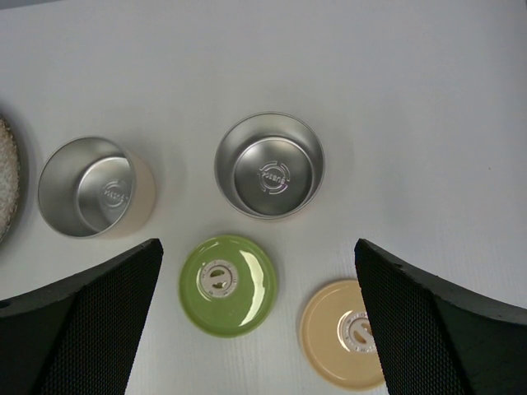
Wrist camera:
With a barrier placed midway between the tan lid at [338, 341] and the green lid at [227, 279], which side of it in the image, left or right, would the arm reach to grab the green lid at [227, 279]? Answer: Left.
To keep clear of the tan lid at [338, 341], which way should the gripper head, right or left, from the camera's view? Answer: Left.
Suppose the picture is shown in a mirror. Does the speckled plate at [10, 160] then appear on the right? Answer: Yes.
